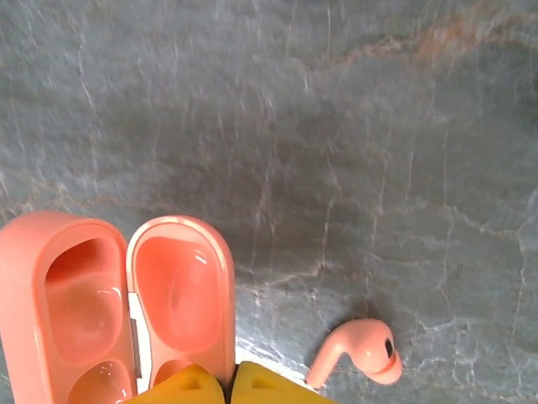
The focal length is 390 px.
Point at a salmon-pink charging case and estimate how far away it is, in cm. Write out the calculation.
Location: (64, 274)
Opposite edges: (3, 344), (233, 295)
Apparent size = sqrt((233 - 3)**2 + (344 - 295)**2) = 235 px
Actual size ~ 4.7 cm
Distance = focal length * actual size / apparent size = 390 * 4.7 / 235 = 7.8 cm
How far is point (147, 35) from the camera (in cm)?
11.8
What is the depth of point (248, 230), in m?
0.127
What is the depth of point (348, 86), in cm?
11.3
